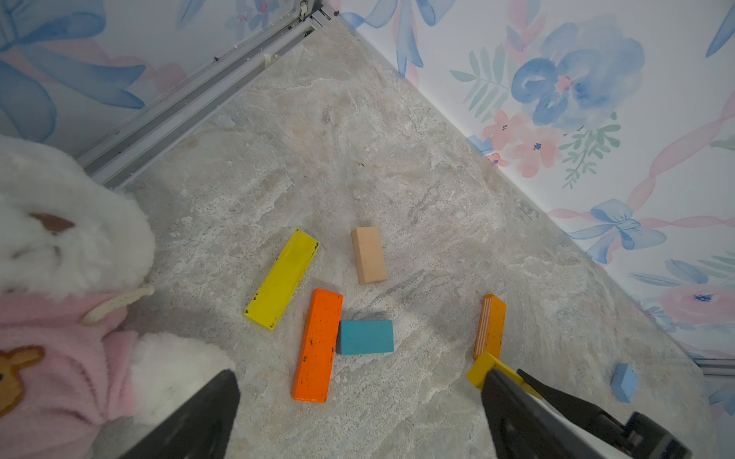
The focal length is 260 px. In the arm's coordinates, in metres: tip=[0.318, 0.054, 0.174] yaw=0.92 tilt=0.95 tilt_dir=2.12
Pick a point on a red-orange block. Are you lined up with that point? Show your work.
Red-orange block: at (312, 378)
Spot straight below the gripper: (281, 360)
Gap right in the picture: about 0.025 m
Gap up in the picture: about -0.014 m
Picture right, in the arm's axes = (cos(yaw), sin(yaw)) = (cos(0.92), sin(0.92)) = (0.606, 0.796)
Picture up, in the arm's axes = (-sin(yaw), cos(yaw)) = (-0.796, 0.606)
Move = gap right * picture right + gap up * picture up = 0.025 * (0.606, 0.796) + (-0.014) * (-0.796, 0.606) = (0.026, 0.011) m
New position = tip + move = (0.318, 0.054) + (0.026, 0.011) = (0.344, 0.065) m
Length of the move = sqrt(0.026^2 + 0.011^2) = 0.028 m
Lined up (within 0.02 m)? 0.028 >= 0.02, so no
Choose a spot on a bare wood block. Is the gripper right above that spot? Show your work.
Bare wood block: at (366, 236)
Spot straight below the gripper: (281, 360)
Gap right in the picture: about 0.076 m
Gap up in the picture: about 0.117 m
Picture right, in the arm's axes = (cos(yaw), sin(yaw)) = (cos(0.92), sin(0.92)) = (0.606, 0.796)
Picture up, in the arm's axes = (-sin(yaw), cos(yaw)) = (-0.796, 0.606)
Move = gap right * picture right + gap up * picture up = 0.076 * (0.606, 0.796) + 0.117 * (-0.796, 0.606) = (-0.047, 0.131) m
New position = tip + move = (0.318, 0.054) + (-0.047, 0.131) = (0.271, 0.185) m
Length of the move = sqrt((-0.047)^2 + 0.131^2) = 0.139 m
Lined up (within 0.02 m)? 0.139 >= 0.02, so no
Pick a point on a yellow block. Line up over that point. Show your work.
Yellow block: at (264, 311)
Spot straight below the gripper: (281, 360)
Gap right in the picture: about -0.021 m
Gap up in the picture: about 0.036 m
Picture right, in the arm's axes = (cos(yaw), sin(yaw)) = (cos(0.92), sin(0.92)) = (0.606, 0.796)
Picture up, in the arm's axes = (-sin(yaw), cos(yaw)) = (-0.796, 0.606)
Move = gap right * picture right + gap up * picture up = -0.021 * (0.606, 0.796) + 0.036 * (-0.796, 0.606) = (-0.041, 0.005) m
New position = tip + move = (0.318, 0.054) + (-0.041, 0.005) = (0.277, 0.059) m
Length of the move = sqrt((-0.041)^2 + 0.005^2) = 0.041 m
Already lined up (within 0.02 m)? 0.041 >= 0.02, so no
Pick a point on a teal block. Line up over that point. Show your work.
Teal block: at (363, 337)
Spot straight below the gripper: (281, 360)
Gap right in the picture: about 0.074 m
Gap up in the picture: about 0.018 m
Picture right, in the arm's axes = (cos(yaw), sin(yaw)) = (cos(0.92), sin(0.92)) = (0.606, 0.796)
Picture up, in the arm's axes = (-sin(yaw), cos(yaw)) = (-0.796, 0.606)
Move = gap right * picture right + gap up * picture up = 0.074 * (0.606, 0.796) + 0.018 * (-0.796, 0.606) = (0.031, 0.070) m
New position = tip + move = (0.318, 0.054) + (0.031, 0.070) = (0.349, 0.124) m
Length of the move = sqrt(0.031^2 + 0.070^2) = 0.077 m
Already lined up (within 0.02 m)? 0.077 >= 0.02, so no
